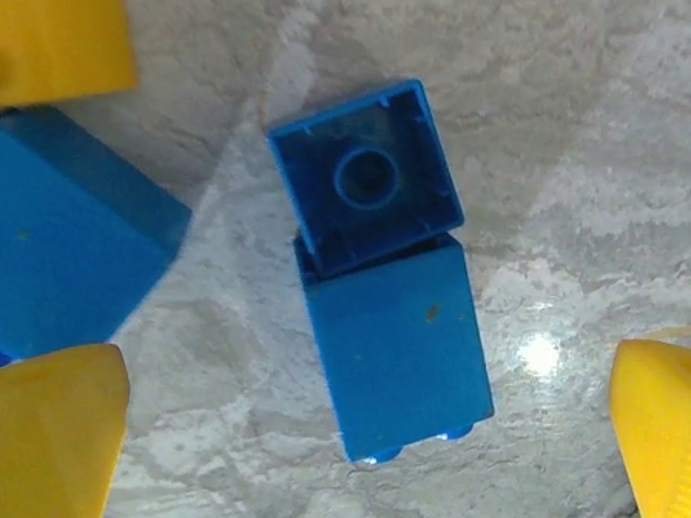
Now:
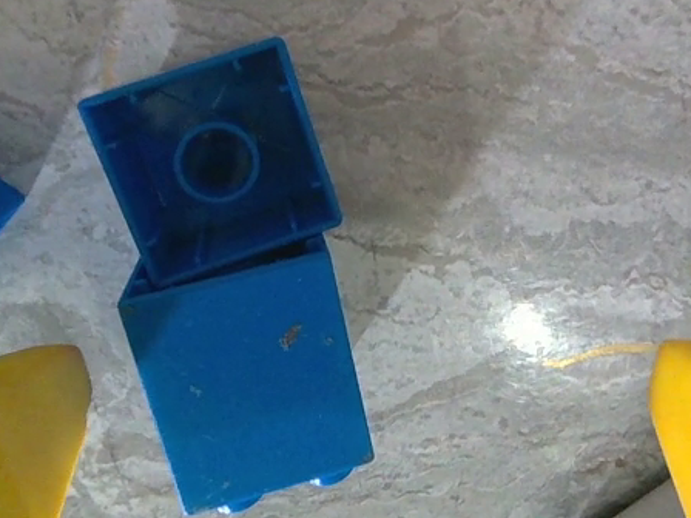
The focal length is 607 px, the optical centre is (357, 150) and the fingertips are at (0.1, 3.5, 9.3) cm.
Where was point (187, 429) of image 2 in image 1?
[352, 388]
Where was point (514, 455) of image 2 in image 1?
[587, 428]
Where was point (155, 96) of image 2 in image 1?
[321, 127]
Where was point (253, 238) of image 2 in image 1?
[396, 237]
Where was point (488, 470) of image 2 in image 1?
[565, 442]
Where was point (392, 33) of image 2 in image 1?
[483, 71]
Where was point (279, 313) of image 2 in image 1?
[424, 295]
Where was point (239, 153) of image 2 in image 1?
[384, 171]
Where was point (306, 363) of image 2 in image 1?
[444, 335]
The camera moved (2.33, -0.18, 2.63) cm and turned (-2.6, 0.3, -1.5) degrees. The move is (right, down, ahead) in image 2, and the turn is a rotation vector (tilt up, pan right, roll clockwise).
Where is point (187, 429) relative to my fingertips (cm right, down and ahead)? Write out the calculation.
Match in image 1: (352, 388)
Lens distortion: small
Without the rotation = (352, 388) rotated by (2.6, -0.3, 1.5) degrees = (343, 357)
Disparity in x = 343 - 187 = 156 px
Pixels from centre = 343 - 357 = -14 px
Depth = (focal length × move right - pixels from centre × move ahead) / disparity = (607 × 2.33 - (-14) × 2.63) / 156 = (1414.31 - (-36.82)) / 156 = 1451.13 / 156 = 9.3 cm
Right of the camera = (x - centre x) × depth / focal length = (187 - 357) × 9.3 / 607 = -2.6 cm
Down from the camera = (y - centre y) × depth / focal length = (429 - 150) × 9.3 / 607 = 4.3 cm
From the fingertips = (right, down, depth) - fingertips = (-2.6, 4.3, 9.3) - (0.1, 3.5, 9.3) = (-2.7, 0.8, 0.0) cm
Between the fingers? maybe
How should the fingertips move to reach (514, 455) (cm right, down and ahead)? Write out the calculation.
Match in image 1: (587, 428)
Lens distortion: small
Without the rotation = (587, 428) rotated by (2.6, -0.3, 1.5) degrees = (572, 401)
Disparity in x = 572 - 514 = 58 px
Pixels from centre = 572 - 357 = 215 px
Depth = (focal length × move right - pixels from centre × move ahead) / disparity = (607 × 2.33 - 215 × 2.63) / 58 = (1414.31 - 565.45) / 58 = 848.86 / 58 = 14.6 cm
Right of the camera = (x - centre x) × depth / focal length = (514 - 357) × 14.6 / 607 = 3.8 cm
Down from the camera = (y - centre y) × depth / focal length = (455 - 150) × 14.6 / 607 = 7.3 cm
From the fingertips = (right, down, depth) - fingertips = (3.8, 7.3, 14.6) - (0.1, 3.5, 9.3) = (3.7, 3.8, 5.3) cm
Between the fingers? no
